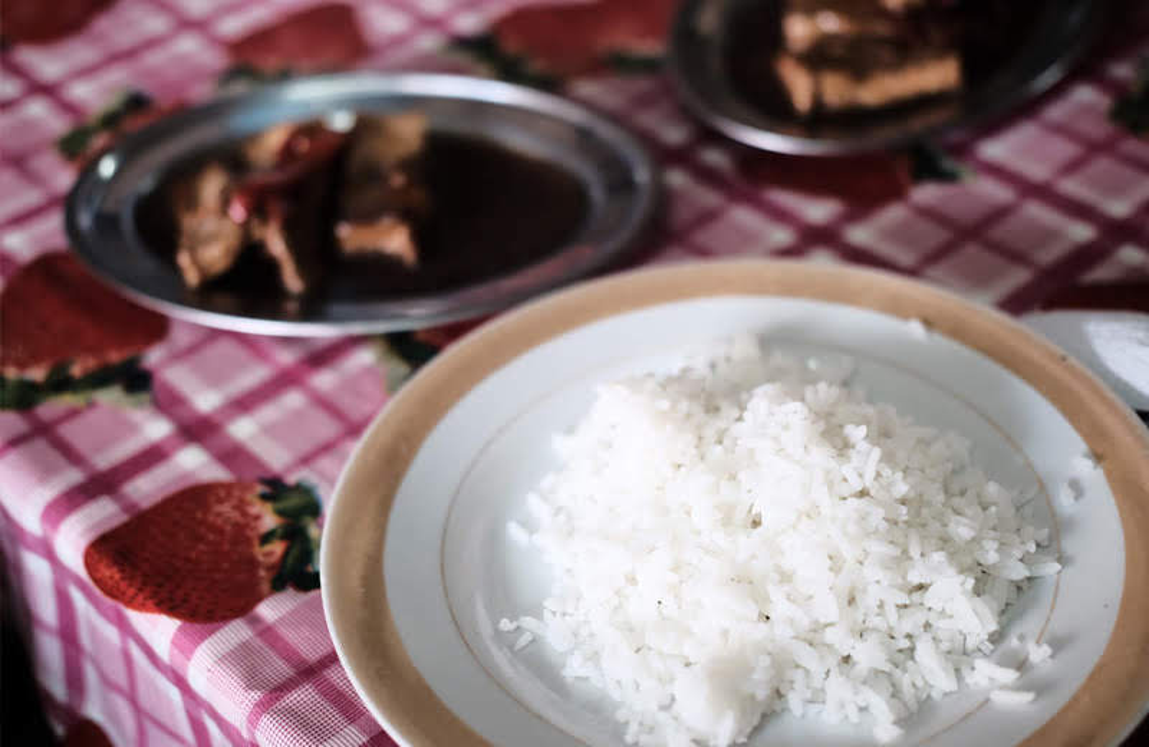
Along its longest axis, the piece of cooked meat located at (866, 79) measures 69 mm.
The camera is separated from the piece of cooked meat located at (866, 79) by 678 mm.
